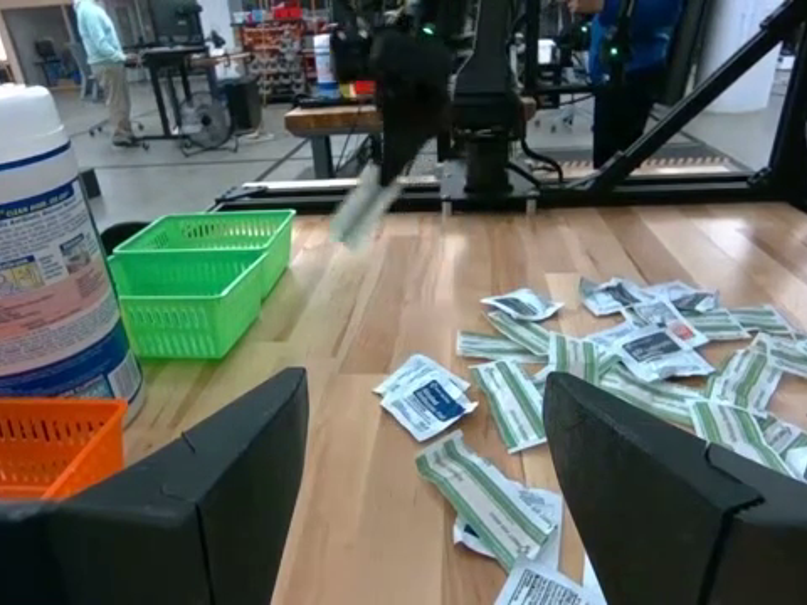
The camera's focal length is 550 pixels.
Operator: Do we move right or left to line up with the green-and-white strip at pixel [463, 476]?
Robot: To line up with the green-and-white strip at pixel [463, 476], the gripper must shift right.
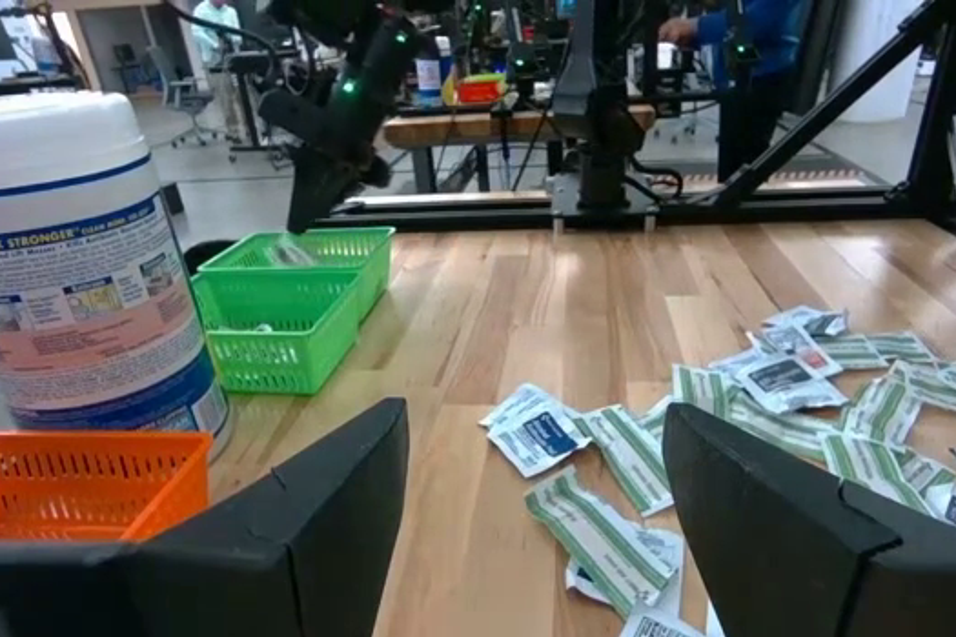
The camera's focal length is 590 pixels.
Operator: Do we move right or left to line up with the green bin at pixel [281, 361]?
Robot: To line up with the green bin at pixel [281, 361], the gripper must shift left.
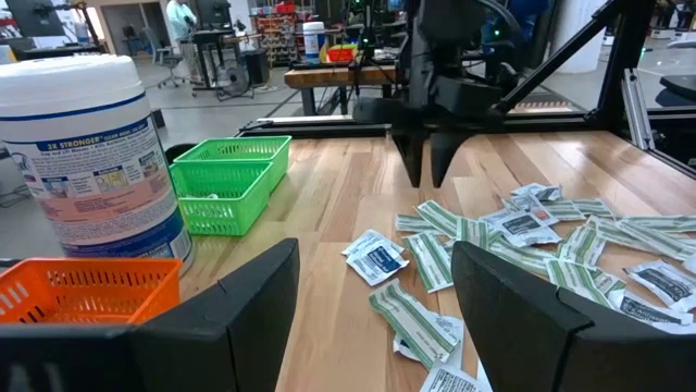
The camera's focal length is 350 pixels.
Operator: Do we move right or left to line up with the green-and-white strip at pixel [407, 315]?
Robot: To line up with the green-and-white strip at pixel [407, 315], the gripper must shift right.
